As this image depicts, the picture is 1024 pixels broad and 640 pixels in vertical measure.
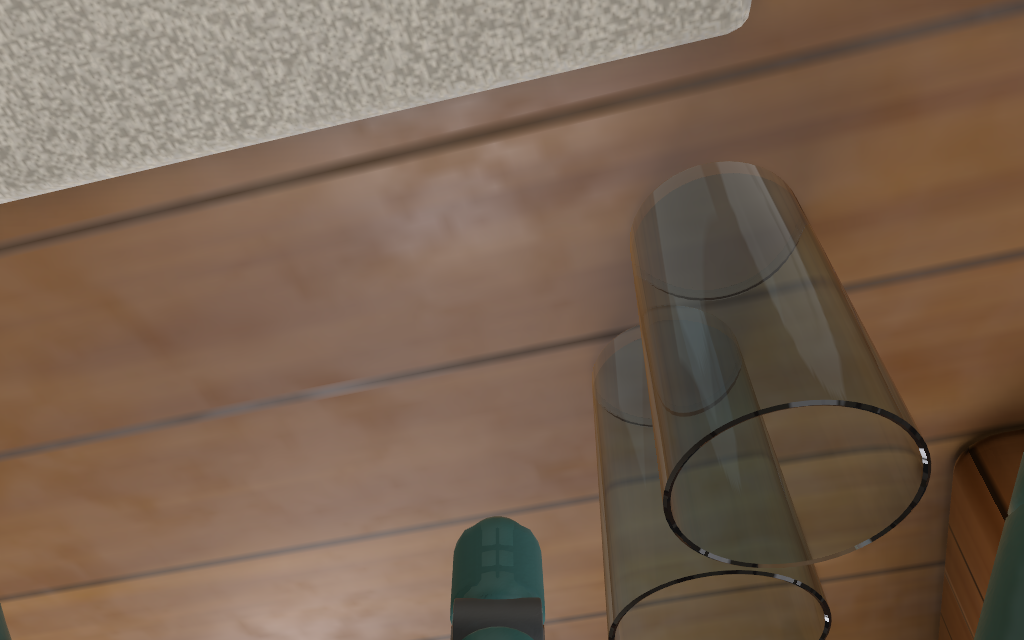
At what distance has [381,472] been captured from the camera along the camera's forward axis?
419mm

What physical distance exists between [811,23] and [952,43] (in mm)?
47

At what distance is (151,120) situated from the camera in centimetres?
28.2

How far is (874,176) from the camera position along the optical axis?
1.046 ft

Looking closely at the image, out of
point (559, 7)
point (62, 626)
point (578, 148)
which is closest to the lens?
point (559, 7)

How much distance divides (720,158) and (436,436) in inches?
6.91

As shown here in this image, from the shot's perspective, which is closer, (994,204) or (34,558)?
(994,204)

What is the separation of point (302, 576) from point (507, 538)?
324 millimetres

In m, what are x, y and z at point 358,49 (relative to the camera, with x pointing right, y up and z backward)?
(-0.045, 0.080, -0.267)

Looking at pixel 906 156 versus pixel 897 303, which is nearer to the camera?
pixel 906 156

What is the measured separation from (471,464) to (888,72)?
0.777 ft

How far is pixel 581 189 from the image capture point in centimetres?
32.1

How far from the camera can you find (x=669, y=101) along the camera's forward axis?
11.78 inches

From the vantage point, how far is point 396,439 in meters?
0.405

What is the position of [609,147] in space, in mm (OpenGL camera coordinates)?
(33, 59, -310)

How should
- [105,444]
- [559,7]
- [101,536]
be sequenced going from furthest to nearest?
[101,536]
[105,444]
[559,7]

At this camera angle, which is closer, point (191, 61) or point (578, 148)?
point (191, 61)

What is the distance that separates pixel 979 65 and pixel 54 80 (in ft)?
0.946

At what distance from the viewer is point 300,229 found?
0.331 metres

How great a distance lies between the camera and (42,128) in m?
0.283

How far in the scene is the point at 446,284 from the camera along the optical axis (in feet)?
1.141

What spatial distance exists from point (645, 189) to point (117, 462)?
0.879 feet

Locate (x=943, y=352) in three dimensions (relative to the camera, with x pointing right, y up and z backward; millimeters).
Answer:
(178, -13, -374)
